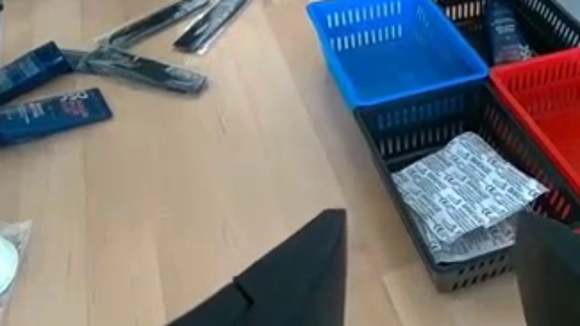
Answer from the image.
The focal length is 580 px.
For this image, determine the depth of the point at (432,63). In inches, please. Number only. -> 21.0
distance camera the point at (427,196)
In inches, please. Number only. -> 15.9
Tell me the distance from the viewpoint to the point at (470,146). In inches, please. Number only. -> 16.8
